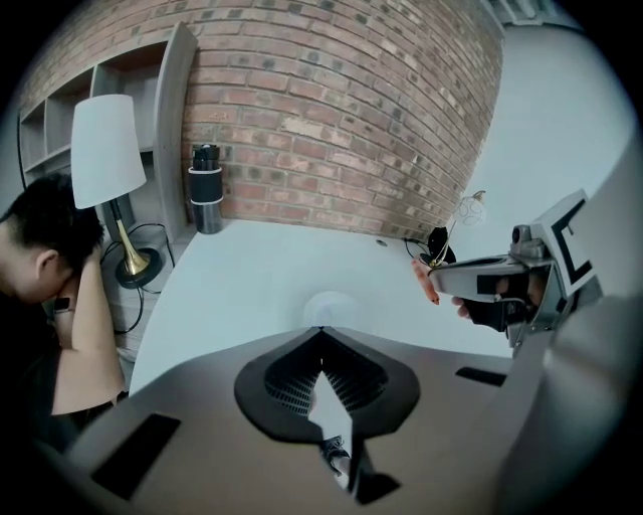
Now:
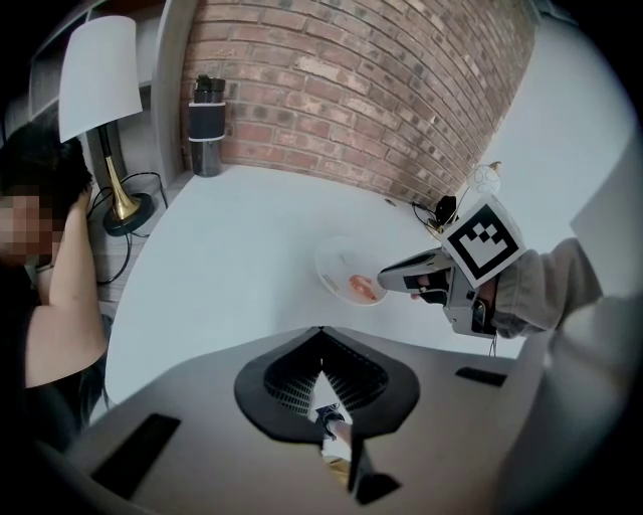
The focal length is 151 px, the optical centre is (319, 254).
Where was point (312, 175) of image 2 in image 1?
[306, 225]
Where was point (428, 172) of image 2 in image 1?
[416, 208]
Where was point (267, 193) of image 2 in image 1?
[263, 250]
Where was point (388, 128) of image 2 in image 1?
[372, 175]
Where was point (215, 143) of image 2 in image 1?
[215, 203]
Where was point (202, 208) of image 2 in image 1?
[205, 269]
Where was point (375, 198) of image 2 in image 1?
[366, 240]
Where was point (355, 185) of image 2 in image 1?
[346, 230]
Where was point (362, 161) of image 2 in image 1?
[350, 208]
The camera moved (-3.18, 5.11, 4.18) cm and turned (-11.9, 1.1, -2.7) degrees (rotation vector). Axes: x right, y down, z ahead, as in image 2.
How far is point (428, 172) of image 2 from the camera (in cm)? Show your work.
Same point in image 1: (416, 208)
Lens distortion: too large to triangulate
Estimated depth ≈ 59.2 cm
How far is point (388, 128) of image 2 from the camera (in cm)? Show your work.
Same point in image 1: (372, 175)
Lens distortion: too large to triangulate
Estimated depth ≈ 42.0 cm
